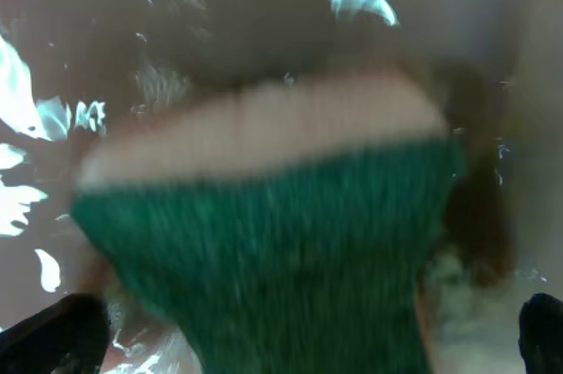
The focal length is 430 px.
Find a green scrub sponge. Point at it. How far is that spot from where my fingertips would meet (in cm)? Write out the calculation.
Where the fingertips would meet: pixel (310, 313), depth ≈ 9.5 cm
Green scrub sponge: pixel (274, 240), depth ≈ 7.5 cm
Ahead = object depth − fingertip depth = 7.5 − 9.5 = -2.0 cm
Right of the fingertips ≈ -0.6 cm
Down from the fingertips ≈ -2.0 cm
Straight-line distance = √(ahead² + right² + down²) = √((-2.0)² + (-0.6)² + (-2.0)²) = 2.9 cm
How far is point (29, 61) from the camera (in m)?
0.070
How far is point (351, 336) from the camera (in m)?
0.080
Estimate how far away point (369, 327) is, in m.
0.081
